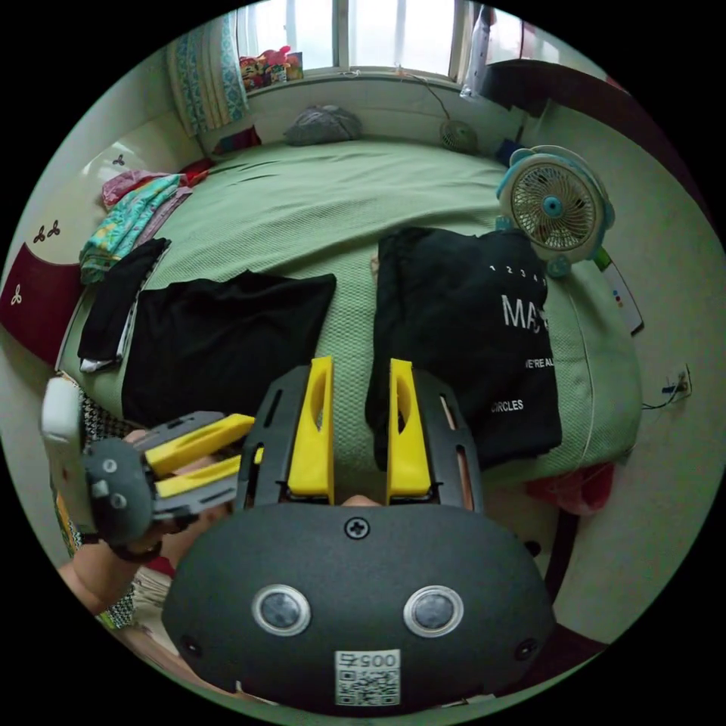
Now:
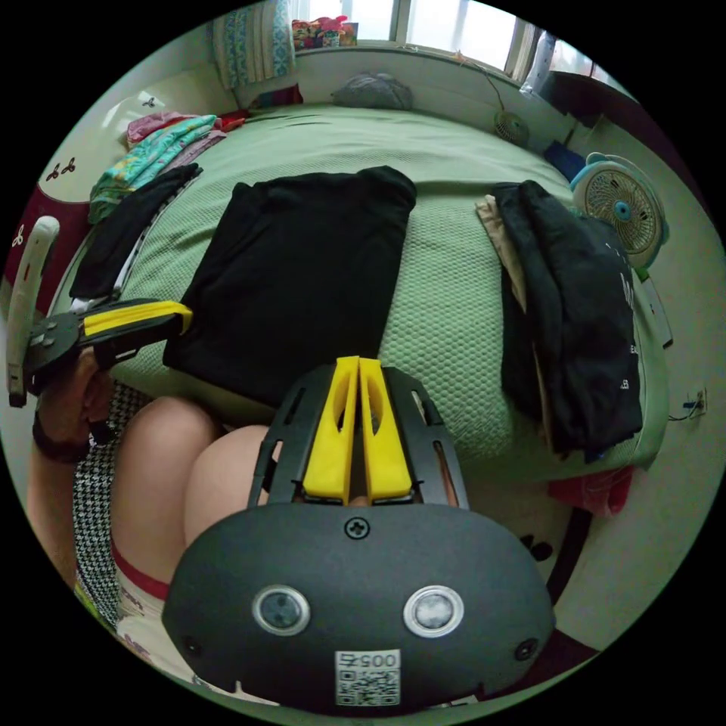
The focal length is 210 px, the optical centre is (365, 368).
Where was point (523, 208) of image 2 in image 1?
[395, 259]
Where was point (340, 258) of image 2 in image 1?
[257, 336]
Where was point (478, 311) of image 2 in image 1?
[350, 363]
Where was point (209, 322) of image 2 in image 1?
[185, 387]
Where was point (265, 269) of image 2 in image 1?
[214, 348]
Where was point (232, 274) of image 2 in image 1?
[195, 353]
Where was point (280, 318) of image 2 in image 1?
[223, 384]
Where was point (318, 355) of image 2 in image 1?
[244, 407]
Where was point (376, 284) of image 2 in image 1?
[277, 355]
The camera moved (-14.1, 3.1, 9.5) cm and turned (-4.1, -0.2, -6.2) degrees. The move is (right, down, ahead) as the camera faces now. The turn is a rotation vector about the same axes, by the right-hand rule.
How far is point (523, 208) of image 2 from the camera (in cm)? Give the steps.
Same point in image 1: (395, 259)
Lens distortion: too large to triangulate
Estimated depth ≈ 17.5 cm
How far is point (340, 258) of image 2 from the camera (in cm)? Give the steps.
Same point in image 1: (257, 336)
Lens distortion: too large to triangulate
Estimated depth ≈ 22.0 cm
